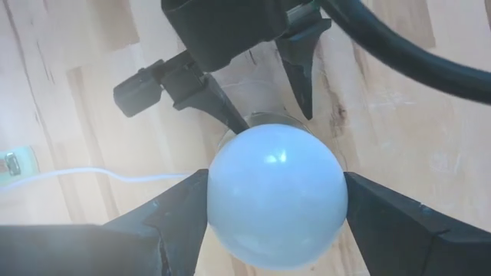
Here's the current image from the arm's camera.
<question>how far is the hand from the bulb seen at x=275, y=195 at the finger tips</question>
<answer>around 2.1 cm</answer>
